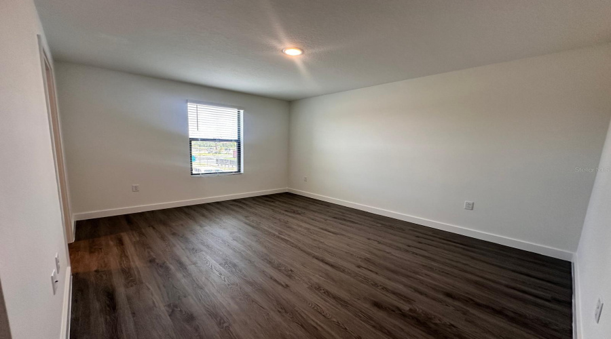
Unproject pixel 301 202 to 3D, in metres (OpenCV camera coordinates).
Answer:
(-0.09, 0.71, 4.98)

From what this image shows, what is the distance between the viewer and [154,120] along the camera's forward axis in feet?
12.8

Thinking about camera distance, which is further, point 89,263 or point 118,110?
point 118,110

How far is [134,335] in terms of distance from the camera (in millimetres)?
1474

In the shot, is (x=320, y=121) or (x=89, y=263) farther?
(x=320, y=121)

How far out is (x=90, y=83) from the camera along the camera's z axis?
3.36 meters

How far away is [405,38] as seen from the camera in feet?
7.38

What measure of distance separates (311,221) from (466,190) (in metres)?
2.26

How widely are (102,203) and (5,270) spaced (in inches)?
146

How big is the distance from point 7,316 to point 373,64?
11.1 feet

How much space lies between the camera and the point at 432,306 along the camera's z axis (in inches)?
71.5

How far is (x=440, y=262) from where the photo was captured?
2518 mm

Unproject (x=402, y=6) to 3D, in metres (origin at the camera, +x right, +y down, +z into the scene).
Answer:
(0.73, -1.22, 1.74)

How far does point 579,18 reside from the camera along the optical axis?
1.83 meters

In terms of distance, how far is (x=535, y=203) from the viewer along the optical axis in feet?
8.98

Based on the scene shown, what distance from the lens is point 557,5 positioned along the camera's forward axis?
5.45 feet

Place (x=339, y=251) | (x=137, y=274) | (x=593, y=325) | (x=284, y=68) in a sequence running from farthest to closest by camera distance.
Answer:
(x=284, y=68), (x=339, y=251), (x=137, y=274), (x=593, y=325)

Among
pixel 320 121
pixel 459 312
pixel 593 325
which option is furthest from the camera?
pixel 320 121

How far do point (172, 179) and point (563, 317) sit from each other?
508 centimetres

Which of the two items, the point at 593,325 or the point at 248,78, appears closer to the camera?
the point at 593,325

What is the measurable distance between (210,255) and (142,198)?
2.30 m

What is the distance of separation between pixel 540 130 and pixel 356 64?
7.39 ft

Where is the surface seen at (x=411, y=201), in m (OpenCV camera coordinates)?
(1.72, 0.52, 3.79)
